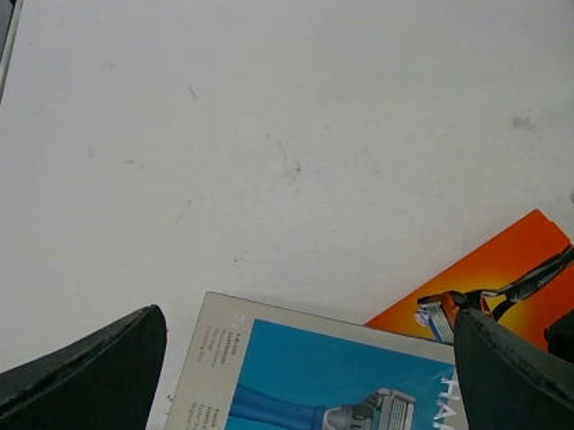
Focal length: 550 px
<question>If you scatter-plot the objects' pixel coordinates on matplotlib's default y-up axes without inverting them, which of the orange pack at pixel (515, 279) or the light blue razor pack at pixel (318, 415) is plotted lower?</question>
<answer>The orange pack.</answer>
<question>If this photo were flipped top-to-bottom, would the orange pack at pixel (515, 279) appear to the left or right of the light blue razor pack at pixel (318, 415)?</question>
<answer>Right.</answer>
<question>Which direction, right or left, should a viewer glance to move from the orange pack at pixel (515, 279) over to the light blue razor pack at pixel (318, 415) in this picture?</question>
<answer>Left.</answer>
